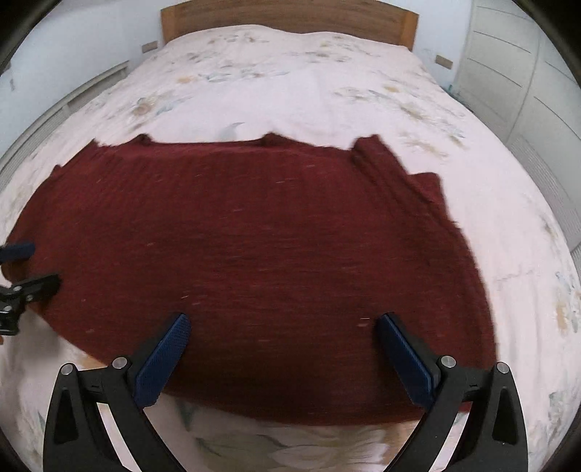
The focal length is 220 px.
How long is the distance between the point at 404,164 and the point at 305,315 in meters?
0.215

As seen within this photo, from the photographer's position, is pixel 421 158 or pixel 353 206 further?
pixel 421 158

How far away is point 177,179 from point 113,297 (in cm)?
9.8

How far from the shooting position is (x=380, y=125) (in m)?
0.275

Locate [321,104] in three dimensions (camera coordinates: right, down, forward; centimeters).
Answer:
(5.6, -23.0, 30.5)

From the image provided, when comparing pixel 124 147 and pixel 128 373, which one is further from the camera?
pixel 124 147

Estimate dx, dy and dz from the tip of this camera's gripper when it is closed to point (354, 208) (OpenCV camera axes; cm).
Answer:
(4.5, -6.3, 1.4)

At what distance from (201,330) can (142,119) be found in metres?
0.394

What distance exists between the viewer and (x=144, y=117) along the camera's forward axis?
0.980ft

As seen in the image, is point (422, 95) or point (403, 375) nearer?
point (403, 375)

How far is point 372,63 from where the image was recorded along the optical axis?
648mm

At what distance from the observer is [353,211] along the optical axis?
0.142 m

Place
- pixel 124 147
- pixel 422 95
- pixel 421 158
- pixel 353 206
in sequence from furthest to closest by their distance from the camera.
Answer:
pixel 422 95, pixel 421 158, pixel 124 147, pixel 353 206

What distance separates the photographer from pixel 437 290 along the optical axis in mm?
114

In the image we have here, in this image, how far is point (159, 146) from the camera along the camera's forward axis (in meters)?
0.207

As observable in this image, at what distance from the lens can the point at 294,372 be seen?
9.4 centimetres

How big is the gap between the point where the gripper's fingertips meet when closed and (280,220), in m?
0.053

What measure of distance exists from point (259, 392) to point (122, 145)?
300 mm

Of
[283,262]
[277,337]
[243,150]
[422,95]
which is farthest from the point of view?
[422,95]

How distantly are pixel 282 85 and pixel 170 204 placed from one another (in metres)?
0.376

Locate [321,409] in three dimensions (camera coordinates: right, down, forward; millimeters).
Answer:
(17, 80, 89)

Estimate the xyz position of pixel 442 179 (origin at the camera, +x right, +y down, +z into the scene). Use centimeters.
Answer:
(18.9, -8.3, 21.5)

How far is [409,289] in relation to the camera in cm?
11.5

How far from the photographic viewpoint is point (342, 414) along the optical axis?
8.8 cm

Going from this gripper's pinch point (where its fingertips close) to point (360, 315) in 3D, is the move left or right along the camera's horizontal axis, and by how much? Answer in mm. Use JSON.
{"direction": "right", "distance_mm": 37}

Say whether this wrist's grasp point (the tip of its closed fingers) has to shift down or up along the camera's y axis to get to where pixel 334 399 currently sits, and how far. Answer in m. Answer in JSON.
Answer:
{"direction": "down", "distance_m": 0.038}

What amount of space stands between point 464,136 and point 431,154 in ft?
0.707
